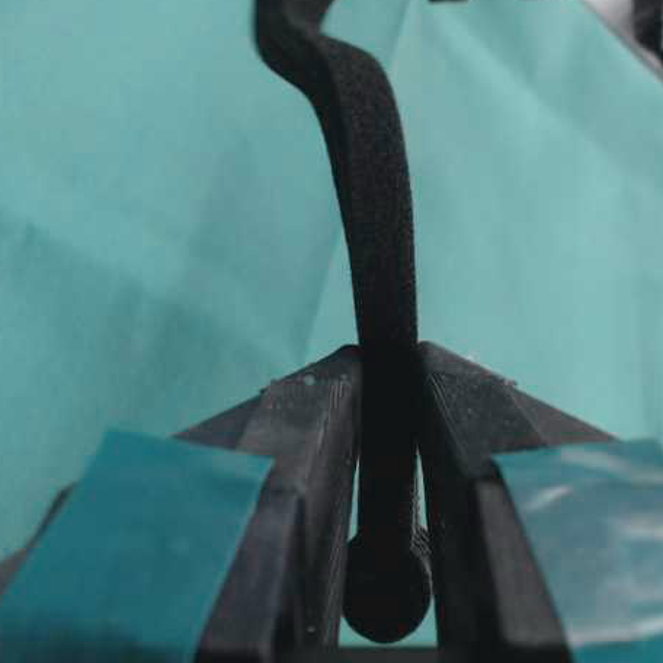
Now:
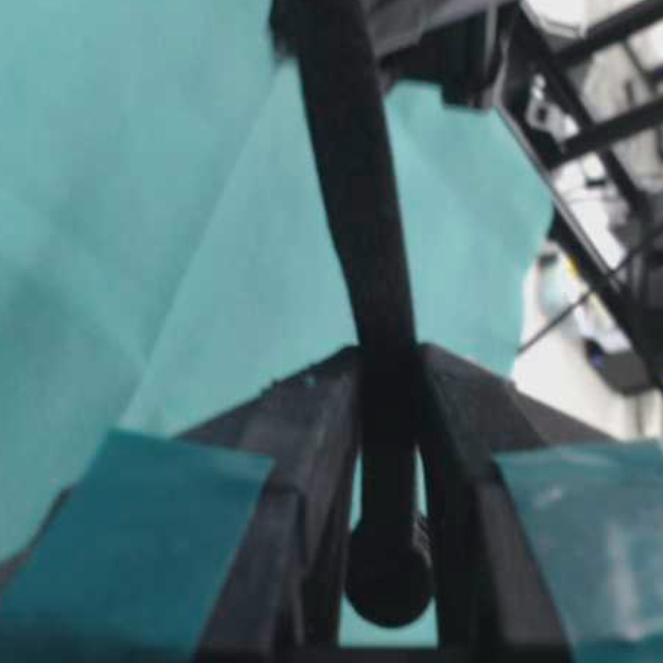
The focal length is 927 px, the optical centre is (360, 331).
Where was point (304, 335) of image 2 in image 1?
[453, 315]
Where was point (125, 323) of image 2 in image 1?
[273, 335]
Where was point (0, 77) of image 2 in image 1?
[120, 123]
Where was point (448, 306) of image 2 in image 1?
[603, 258]
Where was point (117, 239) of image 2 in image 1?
[253, 255]
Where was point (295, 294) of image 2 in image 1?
[439, 276]
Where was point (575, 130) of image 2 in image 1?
out of view
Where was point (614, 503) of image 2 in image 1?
on the gripper
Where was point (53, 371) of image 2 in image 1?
[211, 393]
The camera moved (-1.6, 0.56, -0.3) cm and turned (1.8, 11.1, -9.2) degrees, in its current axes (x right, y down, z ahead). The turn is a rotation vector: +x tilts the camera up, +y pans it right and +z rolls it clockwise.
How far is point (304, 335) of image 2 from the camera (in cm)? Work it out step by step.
Same point in image 1: (453, 315)
Lens distortion: small
With the camera's turn undone = (453, 315) rotated by (-1.8, -11.1, 9.2) degrees = (273, 345)
Shift in x = 273 - 304 = -31 px
Pixels from centre = 273 - 360 = -87 px
Depth = (focal length * move right - pixels from centre * move ahead) / shift = (927 * (-1.6) - (-87) * (-0.3)) / (-31) = (-1483.2 - 26.1) / (-31) = -1509.3 / (-31) = 48.7 cm
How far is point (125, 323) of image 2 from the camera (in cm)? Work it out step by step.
Same point in image 1: (273, 335)
Lens distortion: small
With the camera's turn undone = (273, 335) rotated by (-1.8, -11.1, 9.2) degrees = (85, 336)
Shift in x = 85 - 125 = -40 px
Pixels from centre = 85 - 360 = -275 px
Depth = (focal length * move right - pixels from centre * move ahead) / shift = (927 * (-1.6) - (-275) * (-0.3)) / (-40) = (-1483.2 - 82.5) / (-40) = -1565.7 / (-40) = 39.1 cm
